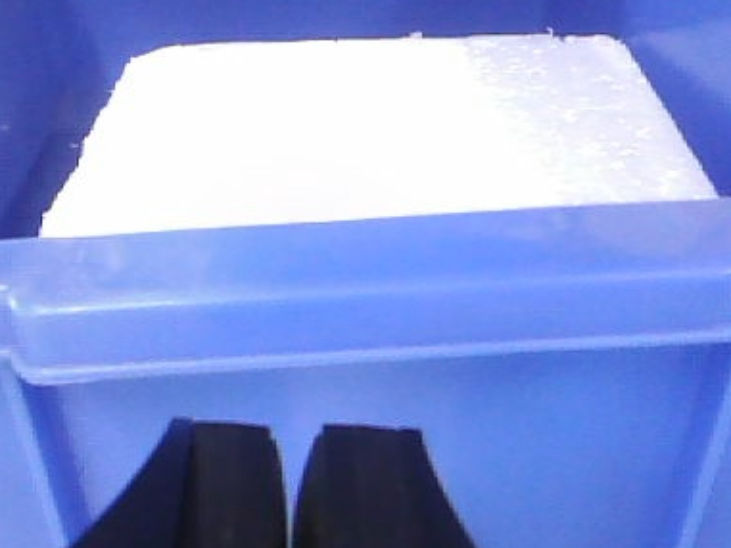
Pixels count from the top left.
Distance (the point at (160, 102), the white foam block seen at (375, 123)) (millimeters): 98
the point at (41, 144) vs the point at (160, 102) farther: point at (41, 144)
the white foam block seen at (375, 123) depth from viewpoint (millimeters): 405
farther of the point at (6, 8) and the point at (353, 112): point at (6, 8)
Euclidean distance the point at (6, 8) to the point at (641, 292) (millimeters): 421
the point at (643, 165) / the point at (353, 112) distance (millimeters): 120
